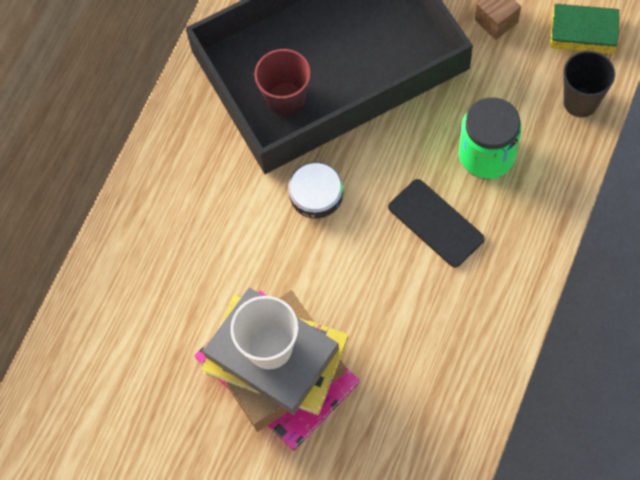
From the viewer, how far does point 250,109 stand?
6.843 ft

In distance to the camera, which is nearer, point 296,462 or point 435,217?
point 296,462

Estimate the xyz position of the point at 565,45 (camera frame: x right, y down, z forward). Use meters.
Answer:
(0.399, -0.316, 2.090)

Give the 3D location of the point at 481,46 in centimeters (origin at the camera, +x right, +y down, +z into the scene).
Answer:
(26.5, -31.8, 211.3)

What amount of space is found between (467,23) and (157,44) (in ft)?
2.689

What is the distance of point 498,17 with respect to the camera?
2.073 m

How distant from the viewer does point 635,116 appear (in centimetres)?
280.2

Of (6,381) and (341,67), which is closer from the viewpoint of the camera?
(6,381)

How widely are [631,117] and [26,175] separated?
1.309m

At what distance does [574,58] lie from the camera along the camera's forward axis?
6.547ft

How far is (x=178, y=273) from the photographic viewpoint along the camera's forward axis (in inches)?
78.28

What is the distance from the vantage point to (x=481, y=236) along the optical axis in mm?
1979

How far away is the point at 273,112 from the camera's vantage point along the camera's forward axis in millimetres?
2082

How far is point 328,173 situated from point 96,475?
575mm

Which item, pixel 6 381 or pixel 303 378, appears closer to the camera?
pixel 303 378

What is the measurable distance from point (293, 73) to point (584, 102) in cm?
46.2

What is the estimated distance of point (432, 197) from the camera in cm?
200.7

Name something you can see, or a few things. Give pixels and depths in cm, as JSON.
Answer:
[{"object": "jar", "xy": [490, 138], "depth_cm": 191.9}, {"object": "cube", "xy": [497, 16], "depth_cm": 207.4}]
